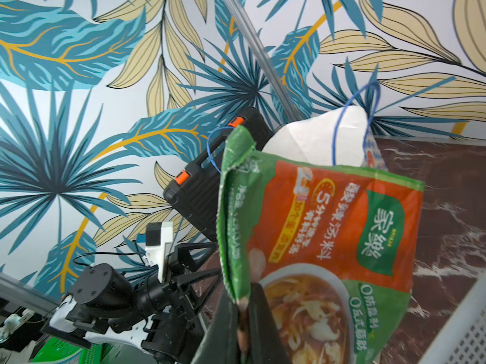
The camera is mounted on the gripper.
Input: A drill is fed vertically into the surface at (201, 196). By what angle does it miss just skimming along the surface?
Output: 1°.
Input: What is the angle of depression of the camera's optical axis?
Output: 32°.
